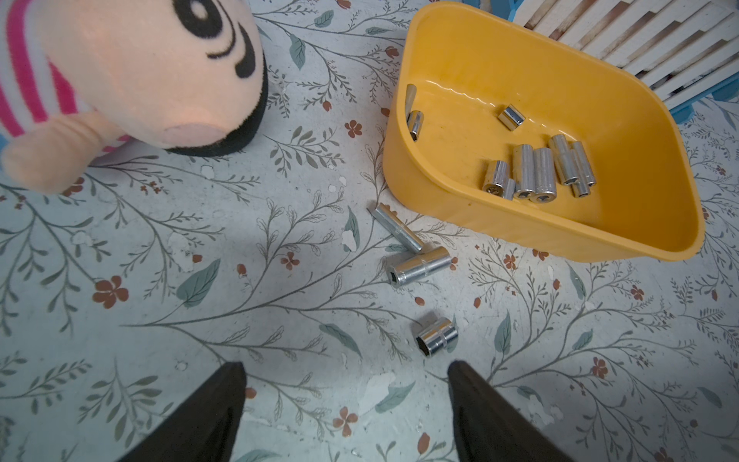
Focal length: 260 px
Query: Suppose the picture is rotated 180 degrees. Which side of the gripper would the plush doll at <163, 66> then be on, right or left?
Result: right
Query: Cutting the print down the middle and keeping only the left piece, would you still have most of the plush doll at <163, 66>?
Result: yes
